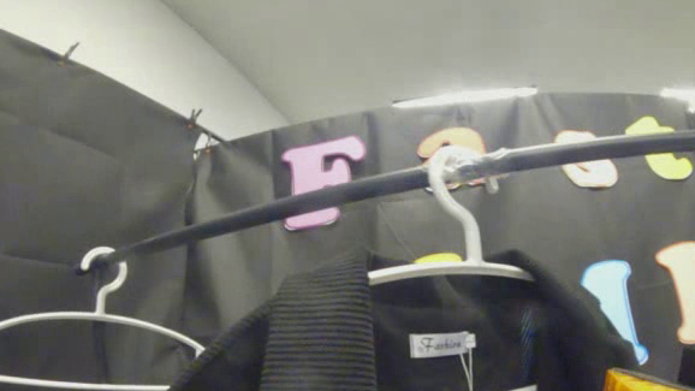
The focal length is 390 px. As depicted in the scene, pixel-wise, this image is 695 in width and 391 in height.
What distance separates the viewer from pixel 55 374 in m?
0.651

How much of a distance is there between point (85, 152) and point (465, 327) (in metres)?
1.184

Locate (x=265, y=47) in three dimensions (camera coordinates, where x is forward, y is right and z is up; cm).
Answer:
(243.4, -54.4, 117.7)

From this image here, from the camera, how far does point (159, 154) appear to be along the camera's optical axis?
1.296m

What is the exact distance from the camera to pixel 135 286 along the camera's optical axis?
990mm

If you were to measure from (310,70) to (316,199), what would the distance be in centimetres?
254.3

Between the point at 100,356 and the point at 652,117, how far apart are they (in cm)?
156.1

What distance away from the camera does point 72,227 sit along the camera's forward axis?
2.811 feet

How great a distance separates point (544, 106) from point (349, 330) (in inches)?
48.62

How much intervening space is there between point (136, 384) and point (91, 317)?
683 mm

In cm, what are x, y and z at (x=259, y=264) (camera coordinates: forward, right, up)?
(113.2, -27.1, -23.1)

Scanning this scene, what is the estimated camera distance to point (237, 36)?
2.340 metres

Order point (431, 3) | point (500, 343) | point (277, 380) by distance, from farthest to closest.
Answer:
point (431, 3) → point (500, 343) → point (277, 380)

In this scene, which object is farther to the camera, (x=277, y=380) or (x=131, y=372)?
(x=131, y=372)

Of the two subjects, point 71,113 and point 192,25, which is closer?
point 71,113

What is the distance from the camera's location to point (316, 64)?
2.574 m

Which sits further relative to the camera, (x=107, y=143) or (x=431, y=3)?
(x=431, y=3)

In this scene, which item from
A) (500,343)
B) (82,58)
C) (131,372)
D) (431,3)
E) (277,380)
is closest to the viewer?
(277,380)

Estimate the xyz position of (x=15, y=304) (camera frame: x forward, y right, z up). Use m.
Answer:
(0.609, -0.774, -0.228)

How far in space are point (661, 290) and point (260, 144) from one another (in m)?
1.376

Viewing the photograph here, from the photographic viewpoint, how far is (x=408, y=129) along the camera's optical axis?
1264 mm

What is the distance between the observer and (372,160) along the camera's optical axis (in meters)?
1.233

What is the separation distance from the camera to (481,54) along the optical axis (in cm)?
228.5
